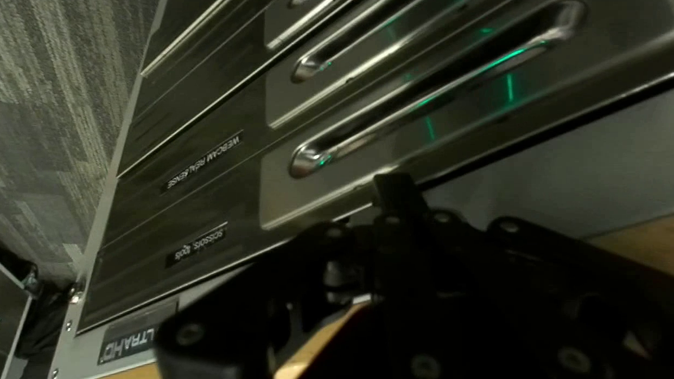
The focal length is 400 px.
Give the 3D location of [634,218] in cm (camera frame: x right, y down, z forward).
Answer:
(9.2, 0.9, 12.3)

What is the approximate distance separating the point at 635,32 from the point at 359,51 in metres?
0.13

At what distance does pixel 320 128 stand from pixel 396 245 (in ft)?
0.43

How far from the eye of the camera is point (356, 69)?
0.22 m

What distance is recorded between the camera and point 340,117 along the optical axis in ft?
0.71

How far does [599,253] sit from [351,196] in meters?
0.11

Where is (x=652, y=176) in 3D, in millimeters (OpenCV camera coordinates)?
(98, -4, 123)

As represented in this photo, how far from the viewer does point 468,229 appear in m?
0.12

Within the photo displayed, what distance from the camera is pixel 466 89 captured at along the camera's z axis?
0.18m

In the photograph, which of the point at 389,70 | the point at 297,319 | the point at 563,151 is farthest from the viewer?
the point at 389,70

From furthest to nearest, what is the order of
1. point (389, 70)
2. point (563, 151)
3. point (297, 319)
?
point (389, 70) > point (563, 151) > point (297, 319)

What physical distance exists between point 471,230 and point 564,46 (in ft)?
0.29

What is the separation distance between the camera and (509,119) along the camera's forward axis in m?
0.16

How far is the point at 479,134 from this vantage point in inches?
6.44

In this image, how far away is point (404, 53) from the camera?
8.03 inches

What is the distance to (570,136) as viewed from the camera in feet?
0.47

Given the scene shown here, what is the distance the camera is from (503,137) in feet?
0.51

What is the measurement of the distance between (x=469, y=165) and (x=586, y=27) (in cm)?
6.7

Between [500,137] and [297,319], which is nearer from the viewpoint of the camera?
[297,319]

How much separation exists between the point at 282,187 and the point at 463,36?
0.397 feet

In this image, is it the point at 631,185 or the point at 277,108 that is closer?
the point at 631,185

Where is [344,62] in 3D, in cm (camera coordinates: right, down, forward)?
(0.4, -7.3, 22.9)

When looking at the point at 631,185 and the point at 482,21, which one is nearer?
the point at 631,185
